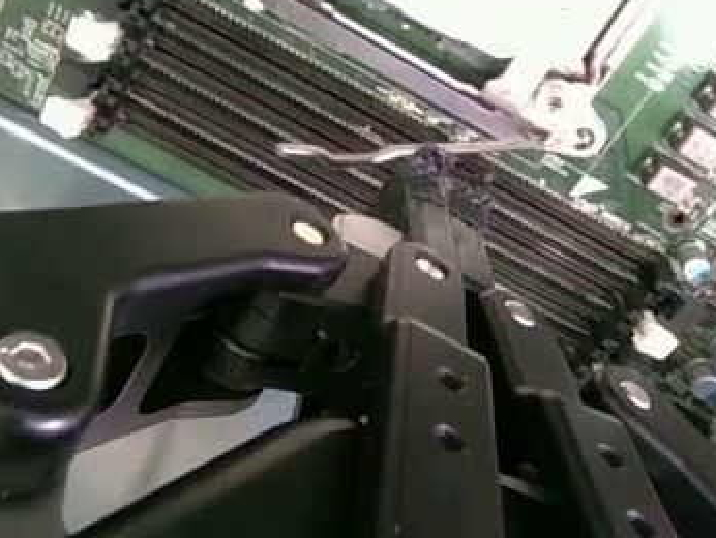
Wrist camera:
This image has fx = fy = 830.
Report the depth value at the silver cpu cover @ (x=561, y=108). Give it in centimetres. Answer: The silver cpu cover @ (x=561, y=108) sits about 17.9cm away.
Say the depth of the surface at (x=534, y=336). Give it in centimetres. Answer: Roughly 12.1cm.
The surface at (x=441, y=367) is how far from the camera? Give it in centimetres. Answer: 9.4cm from the camera.
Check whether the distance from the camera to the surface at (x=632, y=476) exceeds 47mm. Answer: yes
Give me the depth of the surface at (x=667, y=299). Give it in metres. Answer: Its depth is about 0.194m.
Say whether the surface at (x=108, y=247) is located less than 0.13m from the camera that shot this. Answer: yes
